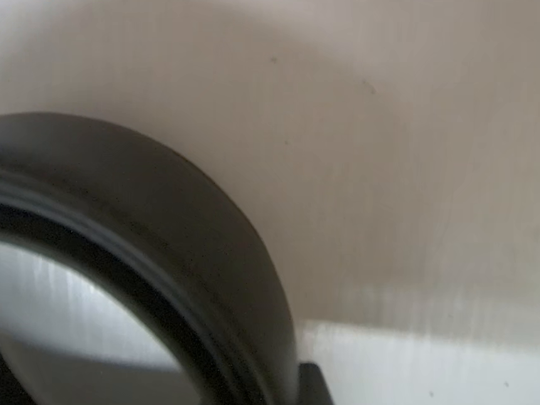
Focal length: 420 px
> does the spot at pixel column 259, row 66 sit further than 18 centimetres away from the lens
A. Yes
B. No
B. No
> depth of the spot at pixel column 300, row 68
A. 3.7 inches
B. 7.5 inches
A. 3.7 inches
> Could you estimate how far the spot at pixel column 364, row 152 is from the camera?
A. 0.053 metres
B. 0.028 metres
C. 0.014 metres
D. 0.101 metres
D. 0.101 metres
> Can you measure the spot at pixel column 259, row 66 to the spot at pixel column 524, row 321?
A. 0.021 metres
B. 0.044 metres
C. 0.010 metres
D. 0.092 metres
D. 0.092 metres
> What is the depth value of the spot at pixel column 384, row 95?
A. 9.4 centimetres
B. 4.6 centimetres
A. 9.4 centimetres
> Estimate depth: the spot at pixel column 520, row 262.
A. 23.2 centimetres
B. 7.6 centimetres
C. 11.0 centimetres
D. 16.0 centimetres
C. 11.0 centimetres
